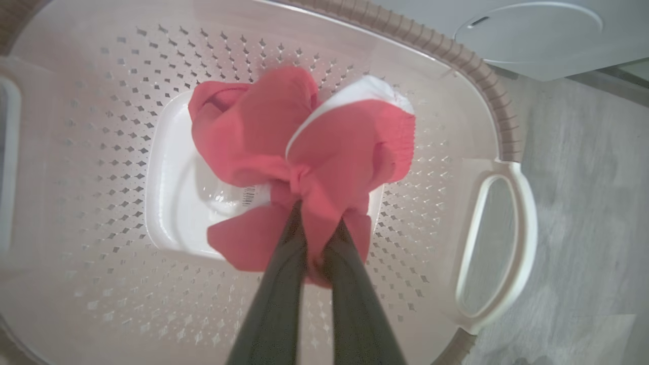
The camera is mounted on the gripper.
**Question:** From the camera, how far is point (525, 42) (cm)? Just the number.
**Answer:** 26.2

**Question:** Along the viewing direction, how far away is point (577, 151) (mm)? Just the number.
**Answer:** 452

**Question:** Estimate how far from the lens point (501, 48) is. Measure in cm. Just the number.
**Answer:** 28.5

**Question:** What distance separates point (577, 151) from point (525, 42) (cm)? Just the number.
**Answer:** 33.4

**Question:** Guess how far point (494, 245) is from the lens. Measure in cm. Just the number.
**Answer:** 41.5

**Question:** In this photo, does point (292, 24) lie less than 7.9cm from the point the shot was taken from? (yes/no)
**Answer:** no

